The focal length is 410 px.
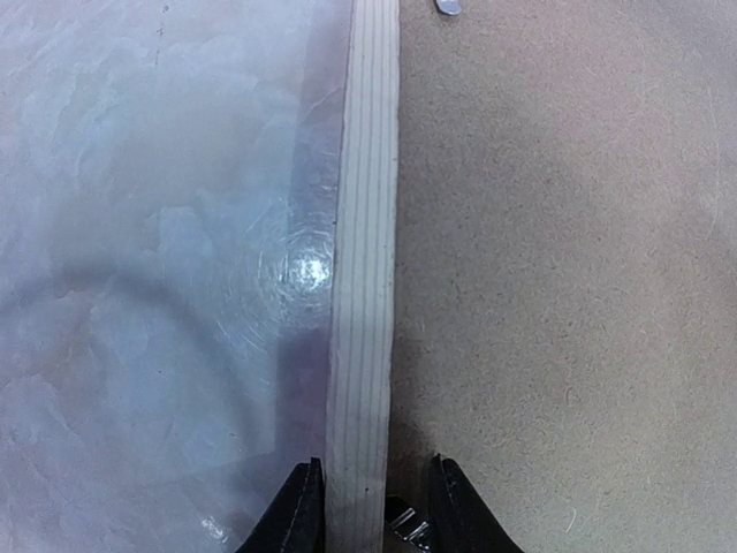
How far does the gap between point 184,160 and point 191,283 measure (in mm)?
38

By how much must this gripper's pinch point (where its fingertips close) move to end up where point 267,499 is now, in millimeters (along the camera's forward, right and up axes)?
(7, -30, -12)

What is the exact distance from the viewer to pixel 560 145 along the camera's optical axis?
0.111 meters

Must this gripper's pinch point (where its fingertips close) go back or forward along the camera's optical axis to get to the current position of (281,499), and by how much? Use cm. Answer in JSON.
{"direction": "back", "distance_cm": 2.1}

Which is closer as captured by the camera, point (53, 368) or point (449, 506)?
point (449, 506)

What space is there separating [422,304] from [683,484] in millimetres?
120

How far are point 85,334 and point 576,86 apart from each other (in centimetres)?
17.6

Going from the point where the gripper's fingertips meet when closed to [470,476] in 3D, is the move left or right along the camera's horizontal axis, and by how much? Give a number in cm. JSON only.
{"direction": "right", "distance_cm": 2.5}

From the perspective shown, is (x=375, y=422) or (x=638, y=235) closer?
(x=375, y=422)

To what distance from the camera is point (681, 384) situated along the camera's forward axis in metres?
0.106

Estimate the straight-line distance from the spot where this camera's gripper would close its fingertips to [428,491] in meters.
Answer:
0.016

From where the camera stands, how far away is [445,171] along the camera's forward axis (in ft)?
0.342

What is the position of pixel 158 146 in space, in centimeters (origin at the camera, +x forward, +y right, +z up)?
(11.1, -6.6, 4.1)

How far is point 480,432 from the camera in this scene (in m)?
0.096

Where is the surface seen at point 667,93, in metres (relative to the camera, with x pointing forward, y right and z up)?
(0.121, 0.120, 0.074)

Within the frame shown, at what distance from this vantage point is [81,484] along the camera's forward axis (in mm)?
94

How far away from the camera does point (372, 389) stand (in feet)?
0.290

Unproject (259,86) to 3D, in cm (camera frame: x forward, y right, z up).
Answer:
(11.7, -3.5, 6.1)

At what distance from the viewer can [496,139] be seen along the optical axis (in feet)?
0.352

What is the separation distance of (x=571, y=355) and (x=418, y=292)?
47mm

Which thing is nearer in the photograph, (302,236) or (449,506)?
(449,506)

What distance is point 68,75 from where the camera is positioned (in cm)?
11.1

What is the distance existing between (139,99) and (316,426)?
0.118m

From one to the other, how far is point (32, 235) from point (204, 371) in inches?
3.06

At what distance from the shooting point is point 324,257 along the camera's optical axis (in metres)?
0.112
